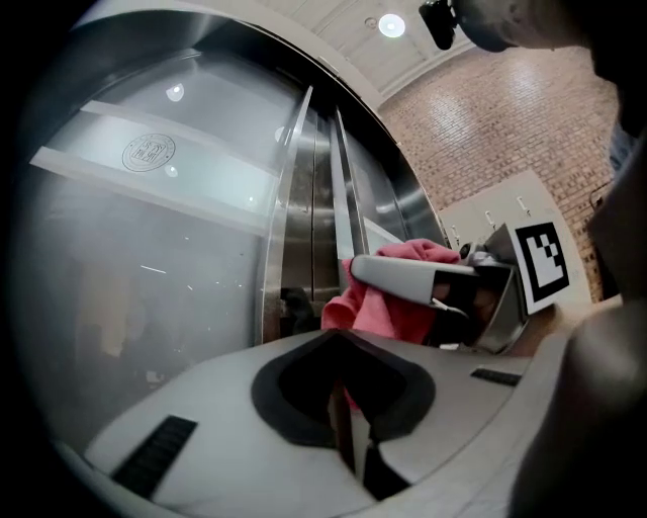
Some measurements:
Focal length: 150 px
Prompt: Would the surface at (212,291) be farther from the viewpoint than the surface at (283,139)?
A. No
B. Yes
Response: A.

Prompt: Determine the distance from the surface at (386,183) to the surface at (212,291).
A. 1.310 meters
B. 0.741 meters
Response: A.

Prompt: What's the depth to the surface at (386,183)?
A. 0.736 meters
B. 1.138 meters
Response: B.

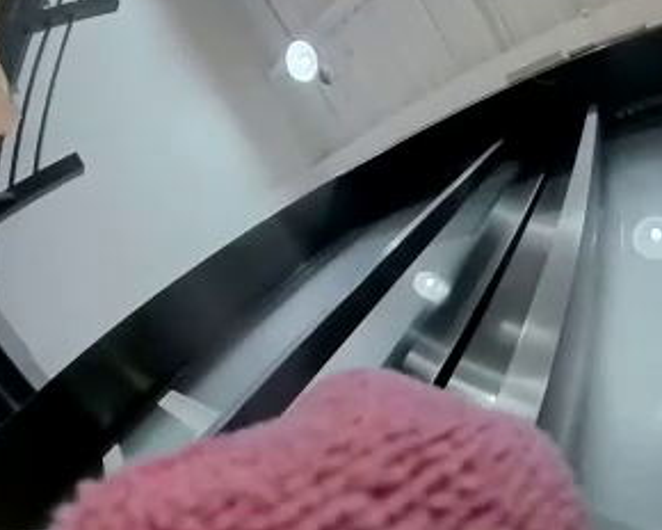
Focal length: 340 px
Prompt: Would the surface at (249,83) be farther from the viewpoint than the surface at (644,478)?
A. Yes
B. No
Response: A.

Prompt: Determine the distance from the surface at (211,165) to the surface at (195,46).
A. 1.951 meters
B. 1.062 meters
Response: A.

Prompt: What's the depth to the surface at (332,103)?
A. 1.952 meters
B. 3.180 meters
C. 5.180 meters
Response: C.

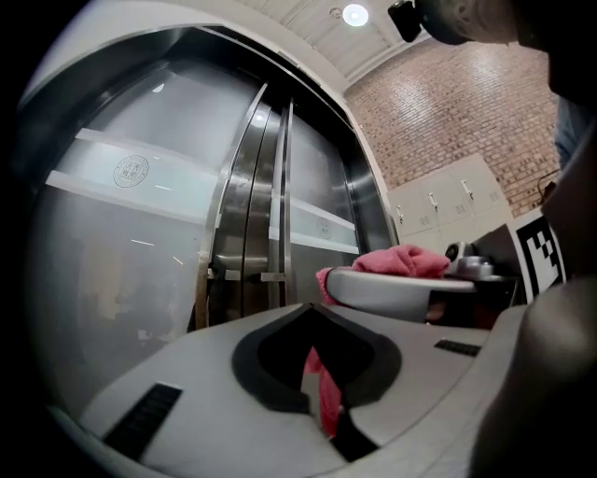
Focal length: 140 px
Prompt: Would the surface at (395,225) be farther from the viewpoint than the surface at (232,114)?
A. No
B. Yes
Response: B.

Prompt: Determine the distance from the surface at (390,191) to the surface at (395,138).
A. 0.710 meters
B. 1.098 meters
C. 0.297 meters
D. 0.459 meters
Response: B.

Prompt: What's the depth to the surface at (342,117)?
A. 2.025 meters
B. 1.272 meters
Response: B.

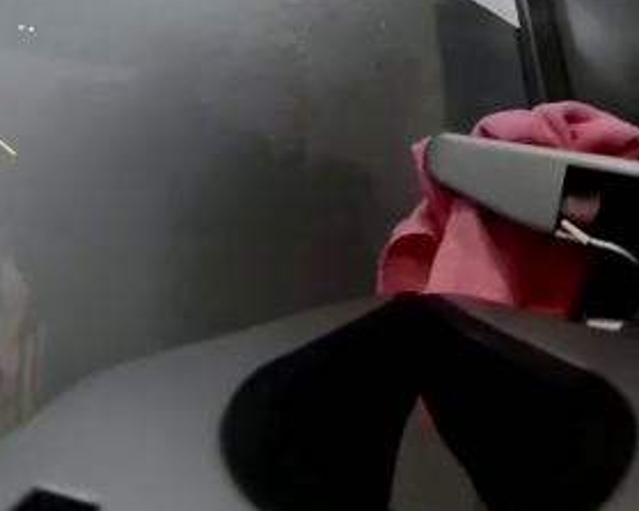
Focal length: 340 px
Prompt: Determine the distance from the surface at (493,161) to the surface at (514,232).
A. 0.018 meters
B. 0.030 meters
Response: B.

Prompt: What's the depth to the surface at (493,161)?
A. 0.119 meters
B. 0.062 meters
C. 0.228 meters
Response: A.

